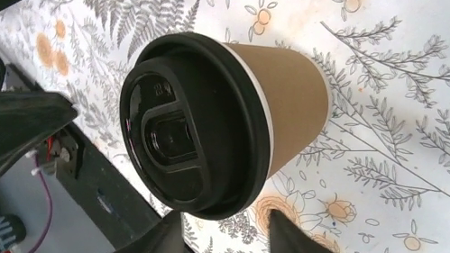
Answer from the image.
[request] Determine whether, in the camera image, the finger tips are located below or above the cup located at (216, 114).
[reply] Below.
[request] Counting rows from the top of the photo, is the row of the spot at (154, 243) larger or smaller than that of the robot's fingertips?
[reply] Larger.
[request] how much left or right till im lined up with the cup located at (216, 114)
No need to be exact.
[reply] 3 mm left.
